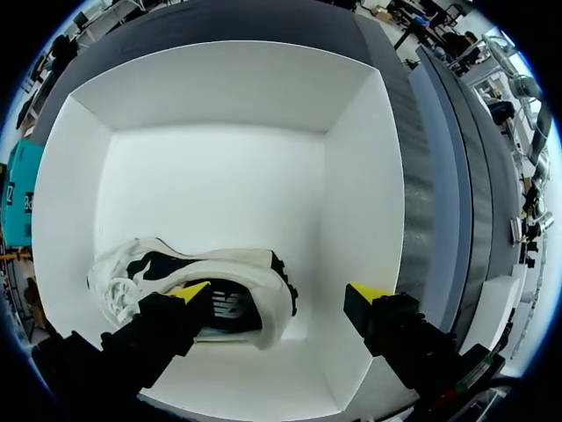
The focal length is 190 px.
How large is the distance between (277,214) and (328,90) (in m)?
0.156

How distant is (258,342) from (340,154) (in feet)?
0.673

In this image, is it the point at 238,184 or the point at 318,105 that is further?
the point at 238,184

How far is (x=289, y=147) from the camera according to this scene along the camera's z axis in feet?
0.783

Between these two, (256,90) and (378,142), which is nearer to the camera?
(378,142)

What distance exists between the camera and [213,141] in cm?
22.8

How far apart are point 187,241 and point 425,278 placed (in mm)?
409

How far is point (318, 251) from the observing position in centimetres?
23.2

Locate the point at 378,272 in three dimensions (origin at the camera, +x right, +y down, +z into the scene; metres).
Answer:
(0.069, 0.039, 0.112)

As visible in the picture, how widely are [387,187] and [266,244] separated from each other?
155 mm

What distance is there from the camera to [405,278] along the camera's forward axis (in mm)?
251

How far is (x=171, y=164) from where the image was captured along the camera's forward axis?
219mm

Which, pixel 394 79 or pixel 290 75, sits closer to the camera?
pixel 290 75

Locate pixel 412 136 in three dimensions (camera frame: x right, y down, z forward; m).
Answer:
(0.264, -0.157, 0.274)

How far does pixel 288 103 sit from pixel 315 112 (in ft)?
0.118

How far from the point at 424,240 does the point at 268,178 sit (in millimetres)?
297

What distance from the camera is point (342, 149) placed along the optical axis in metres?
0.188

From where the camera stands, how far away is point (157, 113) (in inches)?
7.60

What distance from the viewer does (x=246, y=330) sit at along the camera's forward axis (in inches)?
5.83

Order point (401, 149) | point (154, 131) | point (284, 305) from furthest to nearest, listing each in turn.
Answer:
point (401, 149) > point (154, 131) > point (284, 305)

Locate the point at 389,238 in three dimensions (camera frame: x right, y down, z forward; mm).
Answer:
(73, 15, 107)

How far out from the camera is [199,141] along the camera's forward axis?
0.225 meters

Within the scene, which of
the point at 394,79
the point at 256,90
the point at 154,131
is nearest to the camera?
the point at 256,90
